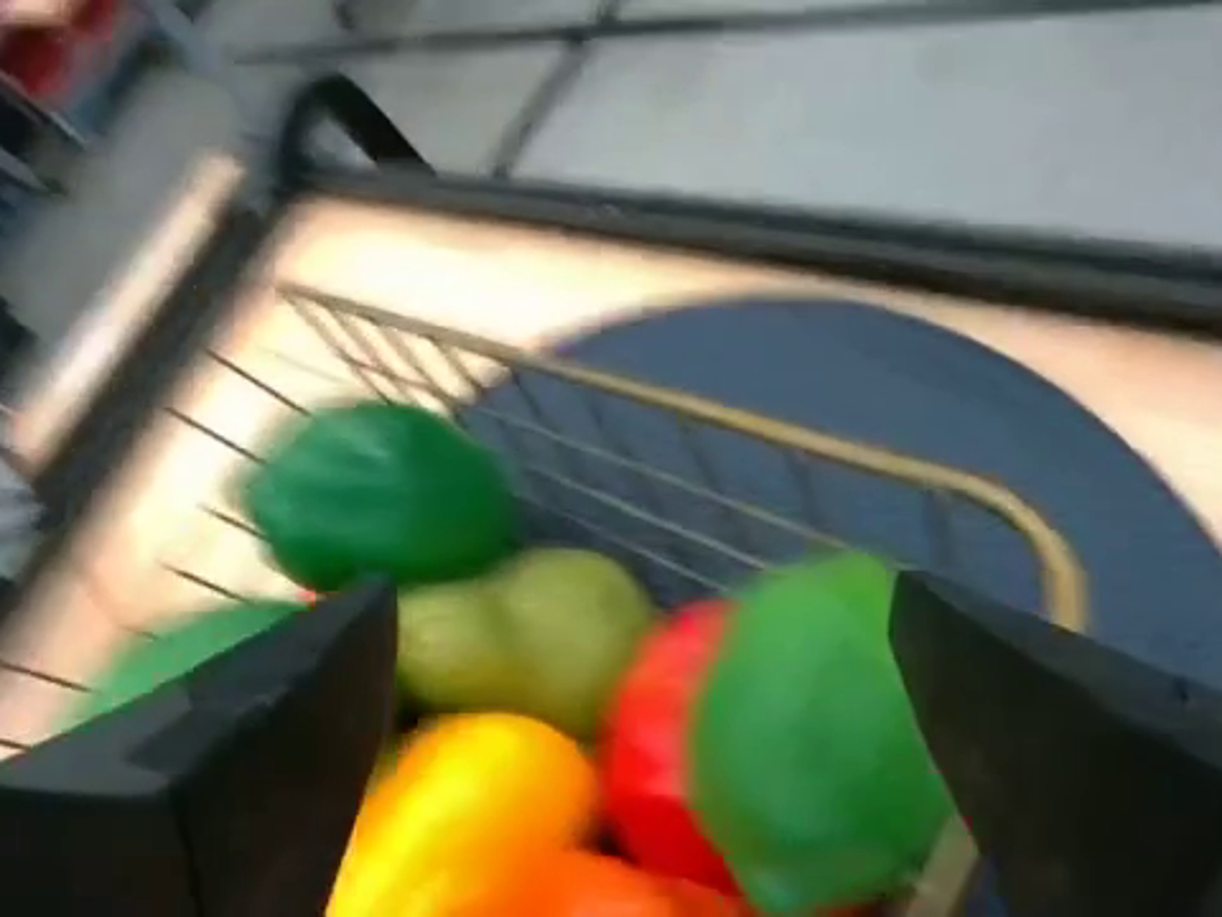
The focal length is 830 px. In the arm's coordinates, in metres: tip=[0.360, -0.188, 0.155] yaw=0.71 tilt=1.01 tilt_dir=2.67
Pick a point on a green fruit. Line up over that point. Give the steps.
Green fruit: pixel (828, 734)
Going straight down, the gripper lands at: (776, 700)
Error right in the image ~ 0.008 m
Error up in the image ~ -0.007 m
Image right, in the arm's axes = (cos(yaw), sin(yaw)) = (cos(0.71), sin(0.71)) = (0.758, 0.652)
Image up, in the arm's axes = (-sin(yaw), cos(yaw)) = (-0.652, 0.758)
Move = error right * image right + error up * image up = 0.008 * (0.758, 0.652) + (-0.007) * (-0.652, 0.758) = (0.011, 0.000) m
New position = tip + move = (0.360, -0.188) + (0.011, 0.000) = (0.371, -0.188) m
Distance to move = sqrt(0.011**2 + 0.000**2) = 0.011 m
Lined up before moving (within 0.02 m)? 0.011 < 0.02, so yes
